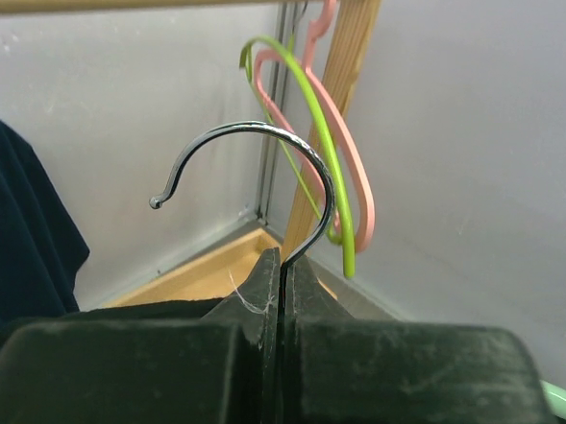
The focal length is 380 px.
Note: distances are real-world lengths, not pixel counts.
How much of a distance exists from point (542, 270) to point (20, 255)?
711 mm

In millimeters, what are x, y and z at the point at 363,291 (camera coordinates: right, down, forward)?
(181, 178, 839)

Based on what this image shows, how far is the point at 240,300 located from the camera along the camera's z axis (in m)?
0.092

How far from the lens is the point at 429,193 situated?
66.6 centimetres

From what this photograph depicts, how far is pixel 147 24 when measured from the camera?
518 mm

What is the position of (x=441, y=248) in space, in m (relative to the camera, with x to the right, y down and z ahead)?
(0.295, 0.069, 0.695)

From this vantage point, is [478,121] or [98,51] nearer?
[98,51]

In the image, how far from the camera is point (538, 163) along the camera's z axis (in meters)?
0.535

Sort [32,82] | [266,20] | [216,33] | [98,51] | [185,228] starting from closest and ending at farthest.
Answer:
[32,82] → [98,51] → [216,33] → [266,20] → [185,228]

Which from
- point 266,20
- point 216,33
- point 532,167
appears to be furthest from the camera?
point 266,20

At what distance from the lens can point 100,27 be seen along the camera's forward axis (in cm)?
47.4

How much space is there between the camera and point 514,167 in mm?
559

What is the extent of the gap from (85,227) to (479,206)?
25.45 inches

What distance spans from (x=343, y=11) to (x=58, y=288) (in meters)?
0.472

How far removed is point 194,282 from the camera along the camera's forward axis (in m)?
0.751

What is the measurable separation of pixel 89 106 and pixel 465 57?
537 millimetres

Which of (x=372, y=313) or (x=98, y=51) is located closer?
(x=98, y=51)

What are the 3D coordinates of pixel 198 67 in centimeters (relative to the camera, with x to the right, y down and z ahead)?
(-13.9, -23.7, 61.8)

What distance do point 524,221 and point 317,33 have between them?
1.437 feet

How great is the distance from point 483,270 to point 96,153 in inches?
26.28

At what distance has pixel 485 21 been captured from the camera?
50.8 centimetres

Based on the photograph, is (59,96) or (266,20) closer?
(59,96)

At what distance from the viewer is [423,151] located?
64.1cm
